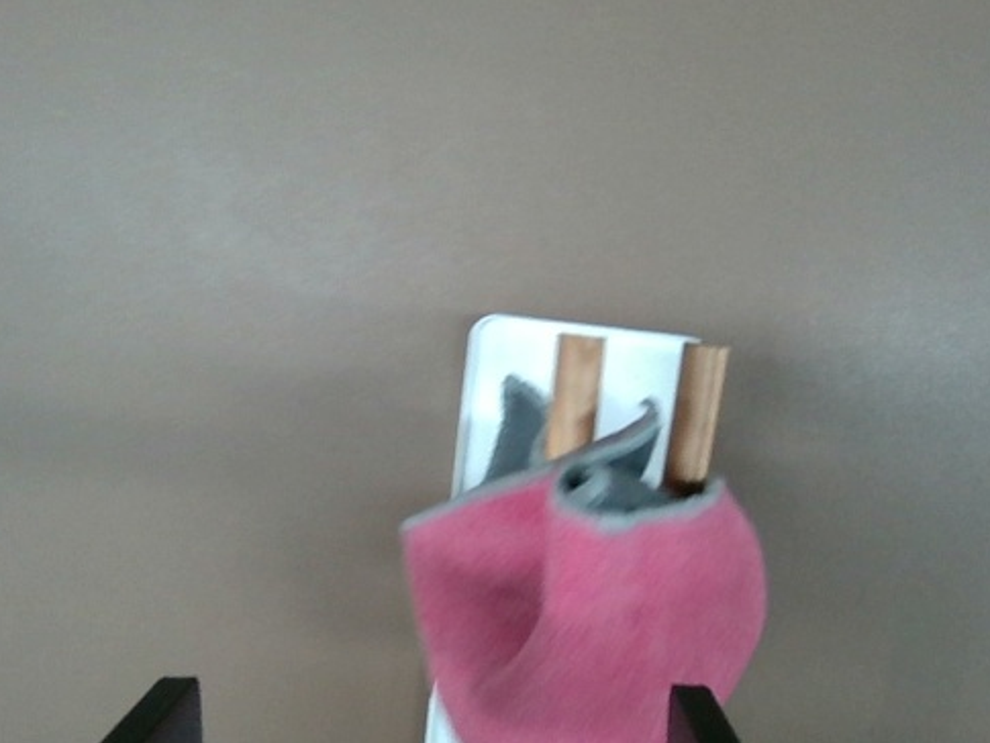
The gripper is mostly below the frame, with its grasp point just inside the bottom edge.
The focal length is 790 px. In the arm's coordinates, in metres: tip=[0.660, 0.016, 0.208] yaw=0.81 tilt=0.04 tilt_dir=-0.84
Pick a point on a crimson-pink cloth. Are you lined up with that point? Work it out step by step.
Crimson-pink cloth: at (564, 613)
Where the gripper would land: (454, 594)
Error right in the picture ≈ 0.031 m
Error up in the picture ≈ 0.006 m, after correcting for the viewing angle (in raw pixels, the point is below the landing spot)
Picture right, in the arm's axes = (cos(yaw), sin(yaw)) = (cos(0.81), sin(0.81)) = (0.689, 0.724)
Picture up, in the arm's axes = (-sin(yaw), cos(yaw)) = (-0.724, 0.689)
Move = error right * picture right + error up * picture up = 0.031 * (0.689, 0.724) + 0.006 * (-0.724, 0.689) = (0.017, 0.027) m
New position = tip + move = (0.660, 0.016) + (0.017, 0.027) = (0.677, 0.043) m
Length of the move = sqrt(0.017^2 + 0.027^2) = 0.032 m
Lined up (within 0.02 m)? 0.032 >= 0.02, so no
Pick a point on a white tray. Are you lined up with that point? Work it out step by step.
White tray: at (509, 343)
Where the gripper would land: (454, 594)
Error right in the picture ≈ 0.021 m
Error up in the picture ≈ 0.075 m
Picture right, in the arm's axes = (cos(yaw), sin(yaw)) = (cos(0.81), sin(0.81)) = (0.689, 0.724)
Picture up, in the arm's axes = (-sin(yaw), cos(yaw)) = (-0.724, 0.689)
Move = error right * picture right + error up * picture up = 0.021 * (0.689, 0.724) + 0.075 * (-0.724, 0.689) = (-0.040, 0.067) m
New position = tip + move = (0.660, 0.016) + (-0.040, 0.067) = (0.620, 0.083) m
Length of the move = sqrt((-0.040)^2 + 0.067^2) = 0.078 m
Lined up (within 0.02 m)? 0.078 >= 0.02, so no
